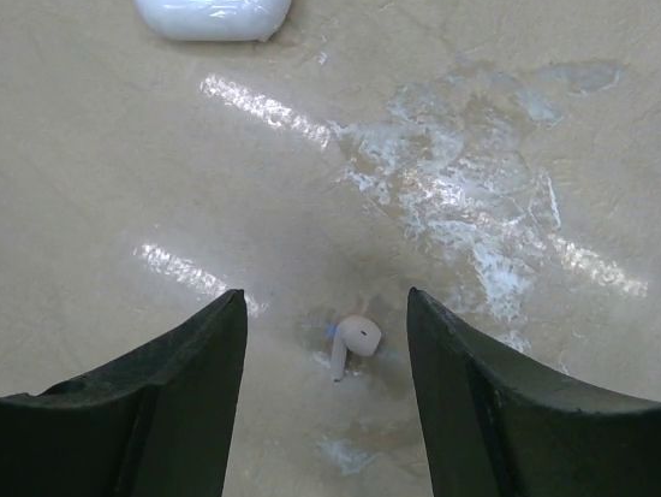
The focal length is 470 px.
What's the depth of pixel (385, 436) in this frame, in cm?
20.6 centimeters
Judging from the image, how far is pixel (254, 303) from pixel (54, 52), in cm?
15.2 centimeters
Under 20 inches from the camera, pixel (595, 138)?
yes
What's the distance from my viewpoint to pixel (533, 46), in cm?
19.1 centimeters
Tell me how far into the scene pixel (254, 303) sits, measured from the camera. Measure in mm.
212 millimeters
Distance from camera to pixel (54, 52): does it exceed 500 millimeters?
no
